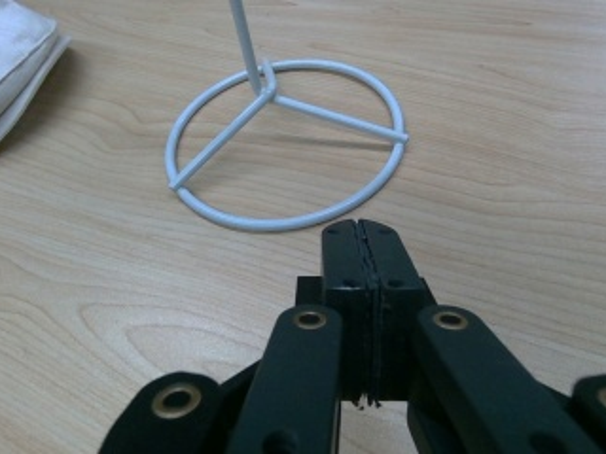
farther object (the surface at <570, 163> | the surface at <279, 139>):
the surface at <279, 139>
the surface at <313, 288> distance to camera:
9.5 centimeters
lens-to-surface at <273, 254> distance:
19.0 centimeters
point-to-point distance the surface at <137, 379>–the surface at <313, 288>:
10.8 centimeters
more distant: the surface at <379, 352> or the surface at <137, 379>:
the surface at <137, 379>
